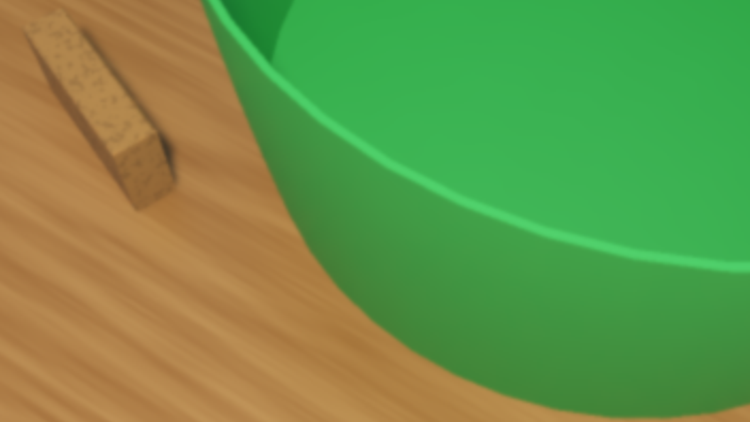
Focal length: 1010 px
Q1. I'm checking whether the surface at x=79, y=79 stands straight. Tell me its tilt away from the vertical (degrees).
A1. Approximately 89°.

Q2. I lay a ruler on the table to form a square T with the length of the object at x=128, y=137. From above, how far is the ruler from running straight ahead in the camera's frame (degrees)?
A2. Approximately 54°.

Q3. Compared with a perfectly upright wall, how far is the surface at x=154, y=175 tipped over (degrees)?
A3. Approximately 0°.

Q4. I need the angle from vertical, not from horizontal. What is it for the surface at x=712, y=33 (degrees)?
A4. Approximately 90°.

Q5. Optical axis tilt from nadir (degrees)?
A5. Approximately 30°.

